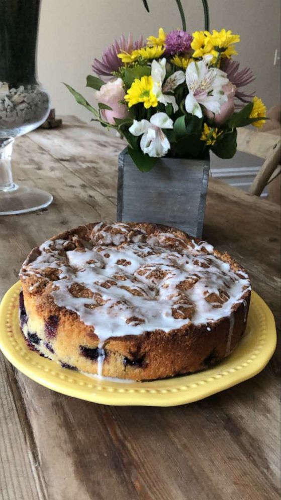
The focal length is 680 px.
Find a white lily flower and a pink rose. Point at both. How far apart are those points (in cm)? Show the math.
White lily flower: pixel (204, 87), depth ≈ 86.3 cm
Pink rose: pixel (112, 101), depth ≈ 91.2 cm
Difference across the image ≈ 11.9 cm
Depth difference = 91.2 − 86.3 = 4.9 cm
Total distance = √(difference across the image² + depth difference²) = √(11.9² + 4.9²) = 12.9 cm
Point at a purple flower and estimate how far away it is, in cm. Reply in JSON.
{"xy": [112, 56], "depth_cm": 95.3}
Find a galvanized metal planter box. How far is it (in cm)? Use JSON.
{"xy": [163, 192], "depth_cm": 96.4}
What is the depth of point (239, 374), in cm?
66.7
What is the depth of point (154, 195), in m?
0.967
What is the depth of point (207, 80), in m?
0.859
